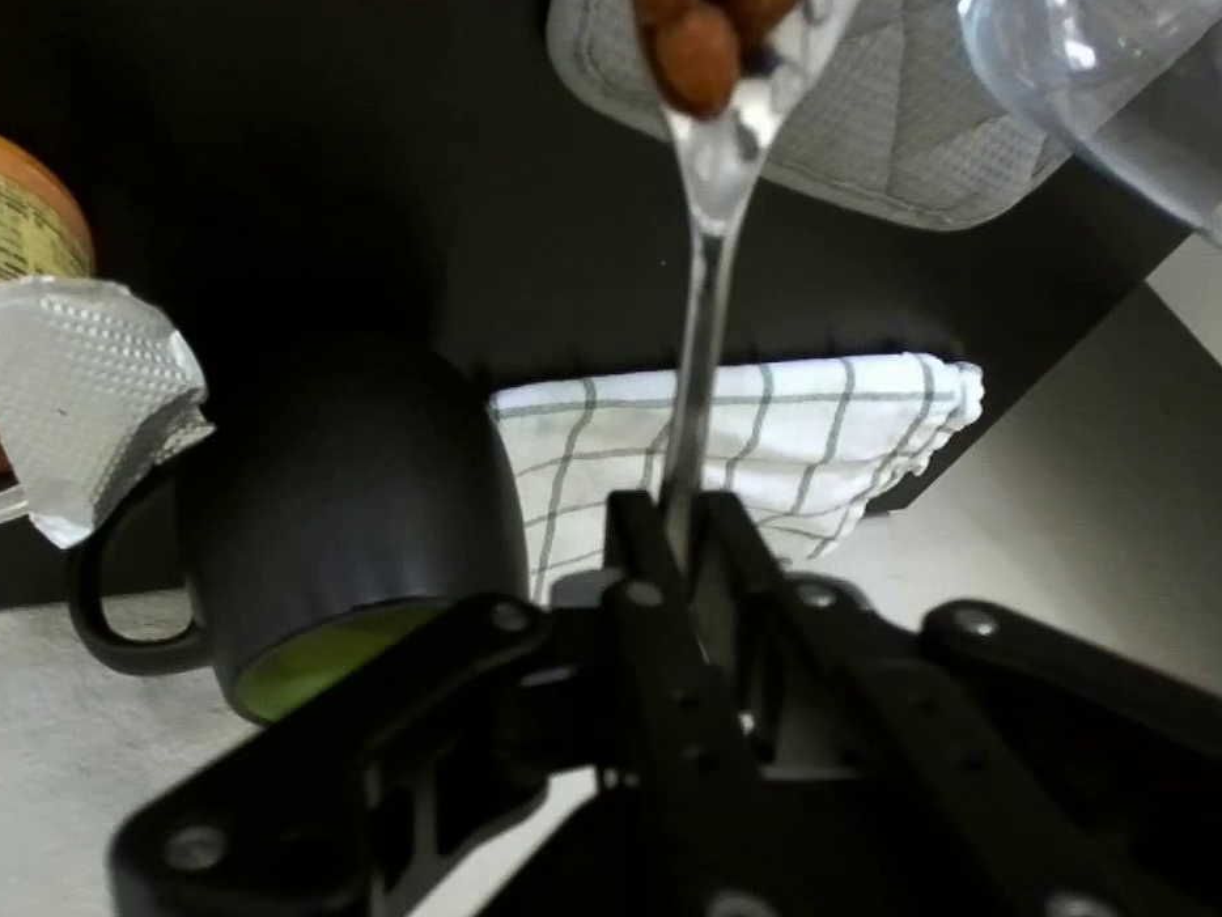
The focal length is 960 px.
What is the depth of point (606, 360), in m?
0.364
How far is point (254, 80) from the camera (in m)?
0.232
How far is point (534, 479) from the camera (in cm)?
39.1
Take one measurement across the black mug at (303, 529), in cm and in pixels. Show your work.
True span ≈ 13.5 cm
Edge pixels: (81, 639), (497, 434)
Apparent span = √((497 - 81)² + (639 - 434)²) = 464 px
